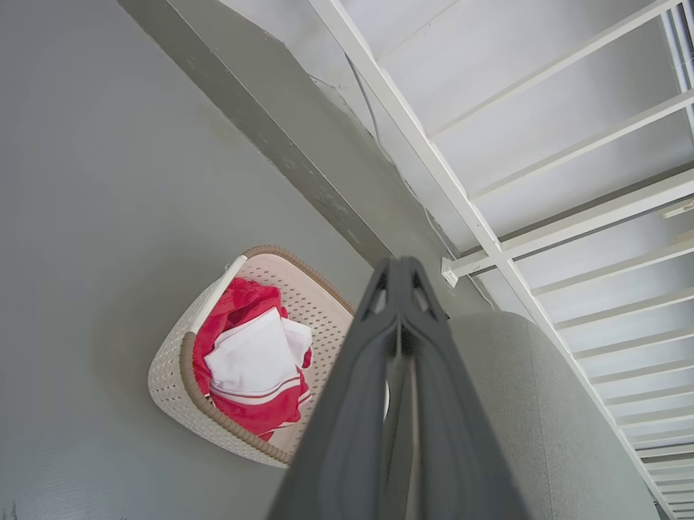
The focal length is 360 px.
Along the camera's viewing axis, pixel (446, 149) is 1042 mm out.
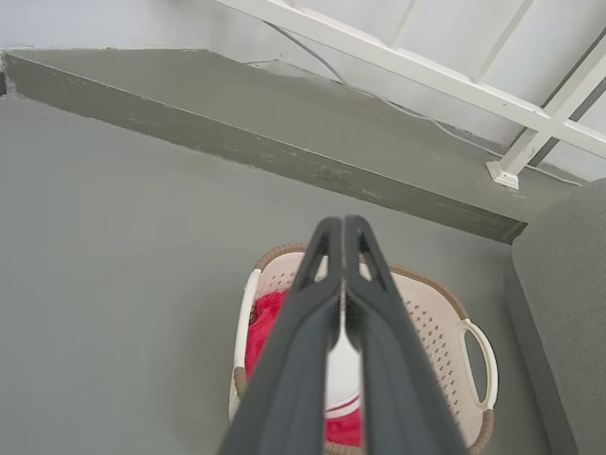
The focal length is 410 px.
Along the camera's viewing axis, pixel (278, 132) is 770 mm out.
